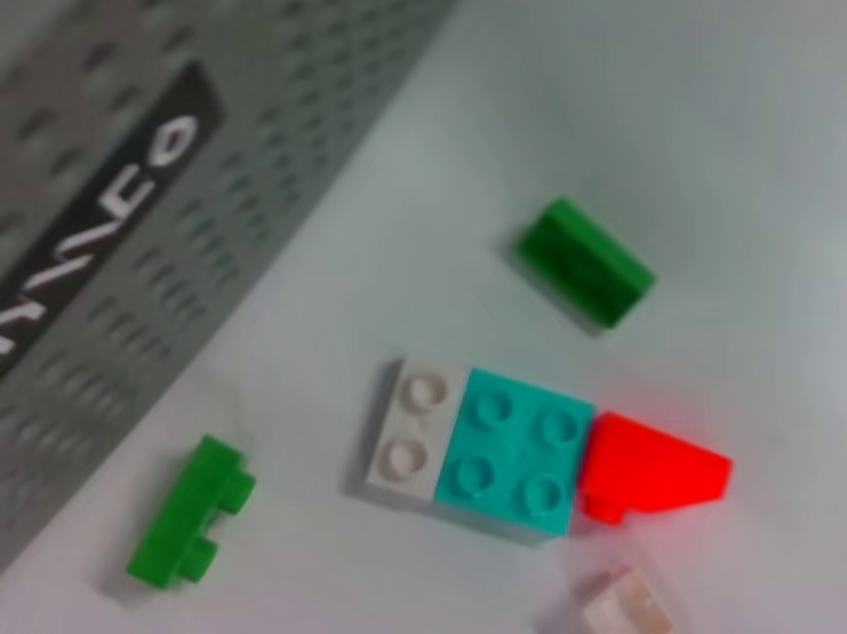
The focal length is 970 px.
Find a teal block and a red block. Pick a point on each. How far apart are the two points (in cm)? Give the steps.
Teal block: pixel (514, 458), depth ≈ 22.5 cm
Red block: pixel (642, 469), depth ≈ 22.4 cm
Difference across the image ≈ 2.9 cm
Depth difference = 22.5 - 22.4 = 0.1 cm
Total distance = √(difference across the image² + depth difference²) = √(2.9² + 0.1²) = 2.9 cm
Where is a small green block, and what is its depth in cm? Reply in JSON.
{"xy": [212, 485], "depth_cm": 21.1}
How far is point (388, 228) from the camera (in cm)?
24.2
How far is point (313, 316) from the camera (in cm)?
23.3
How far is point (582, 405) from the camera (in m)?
0.230
